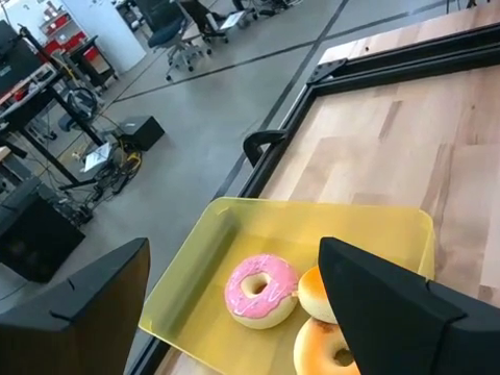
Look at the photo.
Estimate the left/right move needed to align the gripper with the pink donut. I need it in centimeters. Digits only. Use signs: + is right.
5.1
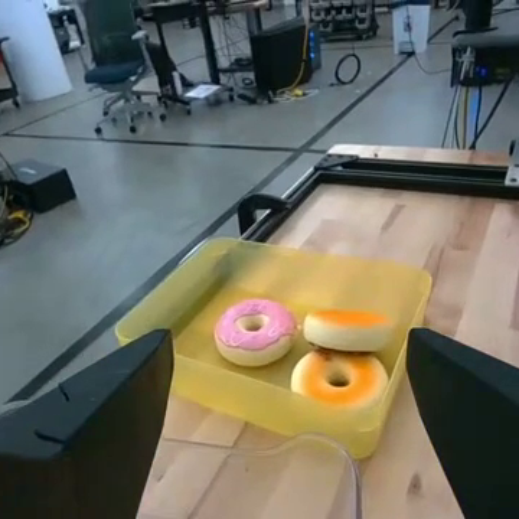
Estimate the left/right move needed to align the gripper with the pink donut. I need it in centimeters. Digits only. Positive means right.
-0.4
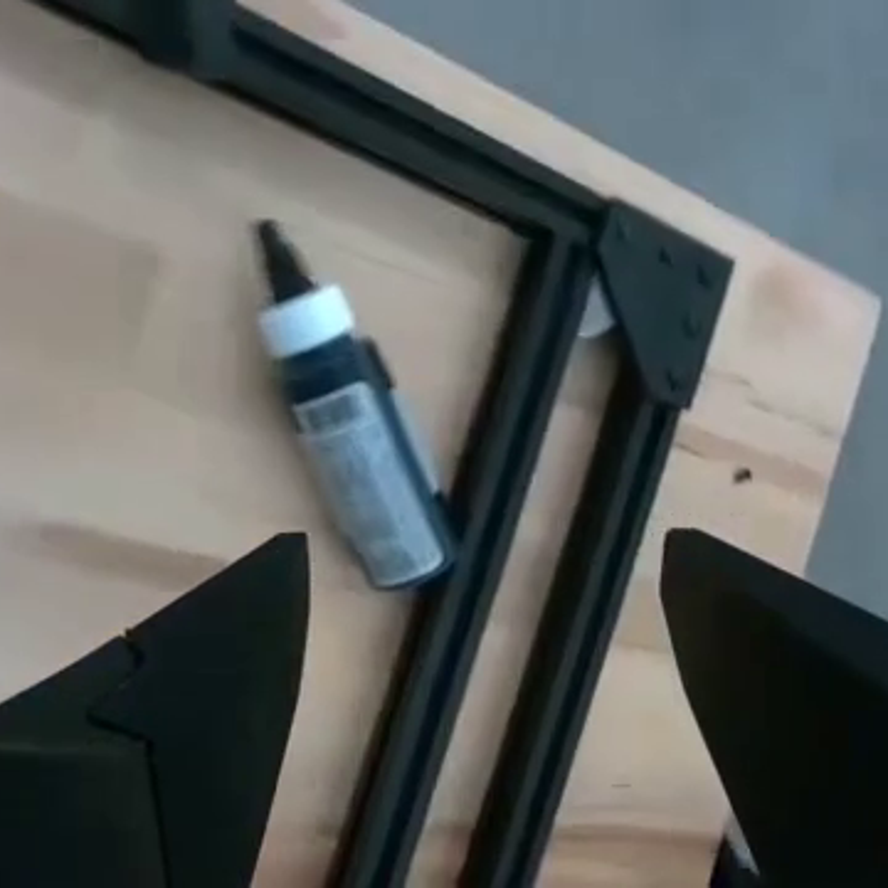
Estimate the left/right move needed to align the gripper with the small dark bottle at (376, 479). I need it in centimeters. Digits only. Positive means right.
-2.8
